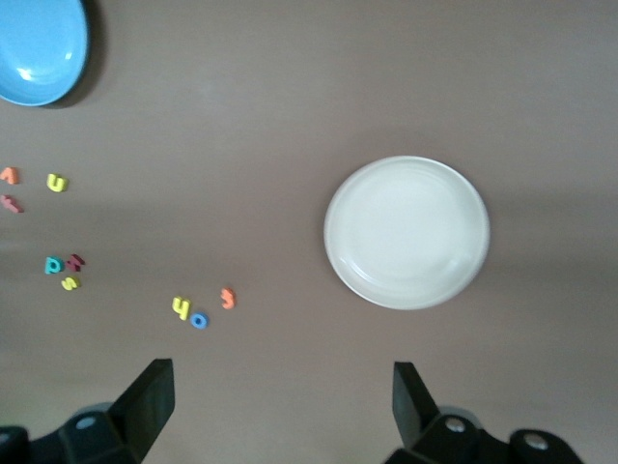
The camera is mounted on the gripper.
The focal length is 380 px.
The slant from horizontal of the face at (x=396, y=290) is 20°.
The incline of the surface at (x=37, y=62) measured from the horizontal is 0°.
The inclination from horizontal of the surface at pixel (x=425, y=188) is 12°.
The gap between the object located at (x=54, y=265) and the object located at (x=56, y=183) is 111 mm.
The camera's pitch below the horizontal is 72°.
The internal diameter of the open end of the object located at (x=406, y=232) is 190 mm.
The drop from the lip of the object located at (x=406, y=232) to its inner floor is 16 mm.
